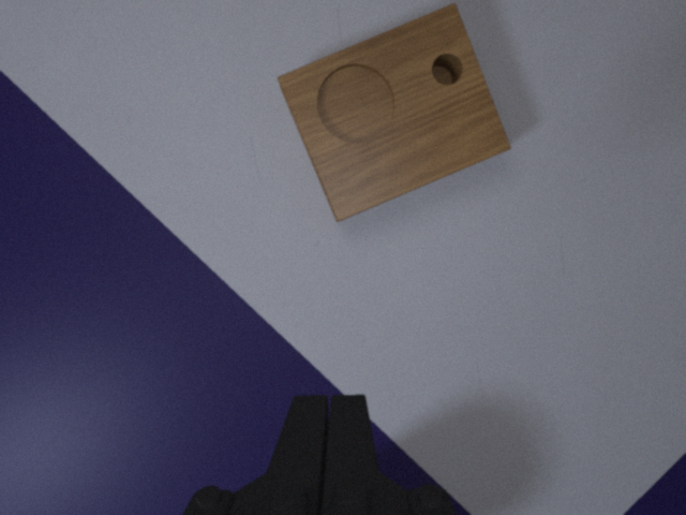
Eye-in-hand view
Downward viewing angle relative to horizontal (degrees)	86
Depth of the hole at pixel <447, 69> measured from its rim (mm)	20
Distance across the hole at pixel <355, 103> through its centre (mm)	39
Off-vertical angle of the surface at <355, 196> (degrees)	90
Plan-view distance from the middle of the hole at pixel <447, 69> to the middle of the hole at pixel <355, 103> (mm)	49
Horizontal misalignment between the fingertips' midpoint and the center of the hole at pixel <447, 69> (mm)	143
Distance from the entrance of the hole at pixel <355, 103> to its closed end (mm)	4
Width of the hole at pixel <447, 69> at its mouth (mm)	16
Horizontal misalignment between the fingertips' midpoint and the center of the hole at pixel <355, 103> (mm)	113
